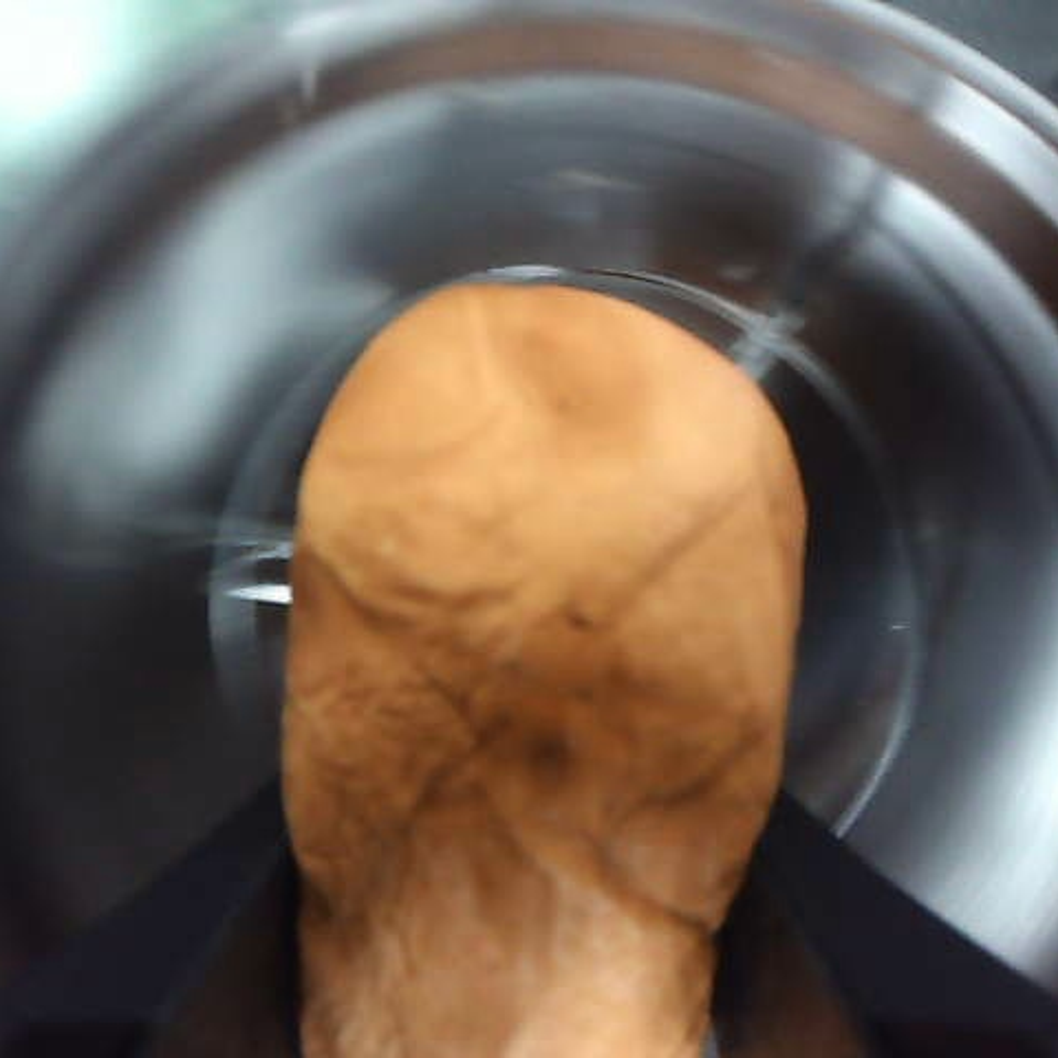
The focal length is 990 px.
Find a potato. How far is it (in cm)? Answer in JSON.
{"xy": [554, 519], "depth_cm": 8.4}
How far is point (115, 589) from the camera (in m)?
0.148
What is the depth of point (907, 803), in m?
0.151
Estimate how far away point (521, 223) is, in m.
0.130
